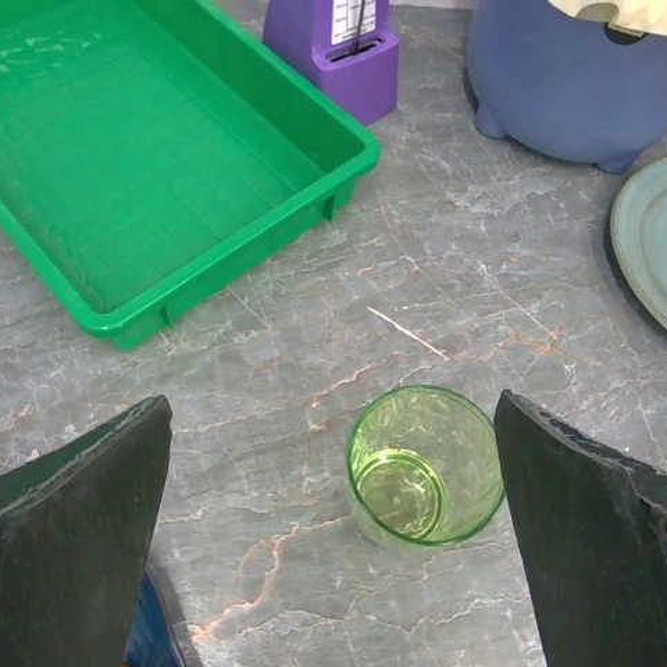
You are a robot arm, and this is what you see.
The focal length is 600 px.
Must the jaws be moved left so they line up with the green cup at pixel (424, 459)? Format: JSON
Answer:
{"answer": false}
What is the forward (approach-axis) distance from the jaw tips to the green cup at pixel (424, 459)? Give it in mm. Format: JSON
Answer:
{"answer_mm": 105}
